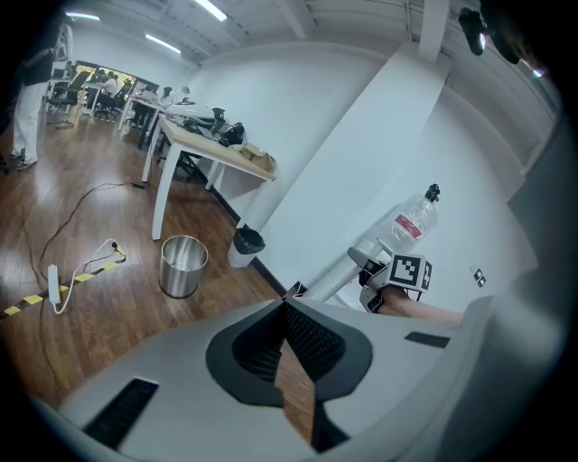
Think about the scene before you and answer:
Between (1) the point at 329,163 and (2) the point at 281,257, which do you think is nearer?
(1) the point at 329,163

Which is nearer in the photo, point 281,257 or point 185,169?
point 281,257

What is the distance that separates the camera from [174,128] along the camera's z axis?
1.921ft

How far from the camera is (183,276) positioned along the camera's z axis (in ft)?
1.809

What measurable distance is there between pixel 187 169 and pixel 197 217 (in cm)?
105.8

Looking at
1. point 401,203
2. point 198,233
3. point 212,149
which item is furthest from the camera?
point 198,233

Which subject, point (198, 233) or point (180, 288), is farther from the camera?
point (198, 233)

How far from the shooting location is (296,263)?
107.5 centimetres

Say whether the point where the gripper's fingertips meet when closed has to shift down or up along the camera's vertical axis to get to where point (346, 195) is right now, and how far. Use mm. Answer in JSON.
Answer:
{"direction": "up", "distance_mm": 274}

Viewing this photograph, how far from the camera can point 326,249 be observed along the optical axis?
3.174 ft

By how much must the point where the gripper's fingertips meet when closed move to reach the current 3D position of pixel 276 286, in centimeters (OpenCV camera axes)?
(-9.2, 47.6, 104.7)

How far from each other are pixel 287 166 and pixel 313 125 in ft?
1.618

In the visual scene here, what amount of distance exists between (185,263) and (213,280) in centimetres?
24.0

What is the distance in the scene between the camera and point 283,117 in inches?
50.79

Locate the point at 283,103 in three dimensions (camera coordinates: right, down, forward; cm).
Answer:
(-3.5, -146.1, 127.1)

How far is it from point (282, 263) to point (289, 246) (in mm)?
170

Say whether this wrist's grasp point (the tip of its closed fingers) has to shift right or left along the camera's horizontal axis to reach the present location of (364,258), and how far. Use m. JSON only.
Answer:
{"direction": "right", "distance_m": 0.174}

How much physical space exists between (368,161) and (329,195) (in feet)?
1.206

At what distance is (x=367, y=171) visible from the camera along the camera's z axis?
0.803m

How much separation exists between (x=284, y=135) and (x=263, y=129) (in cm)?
33.0

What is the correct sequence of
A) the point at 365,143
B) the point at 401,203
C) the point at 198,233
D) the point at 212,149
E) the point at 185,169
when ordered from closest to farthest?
the point at 212,149, the point at 365,143, the point at 401,203, the point at 198,233, the point at 185,169

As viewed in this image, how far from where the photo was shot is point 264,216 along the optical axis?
147.6 cm

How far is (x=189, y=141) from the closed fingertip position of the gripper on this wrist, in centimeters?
86.6

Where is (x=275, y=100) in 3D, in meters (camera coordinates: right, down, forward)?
(-0.125, -1.558, 1.308)

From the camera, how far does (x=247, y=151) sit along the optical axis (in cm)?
120.0

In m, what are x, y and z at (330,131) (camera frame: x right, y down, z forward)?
(0.411, -0.902, 1.089)

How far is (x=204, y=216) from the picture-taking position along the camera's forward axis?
4.481 ft
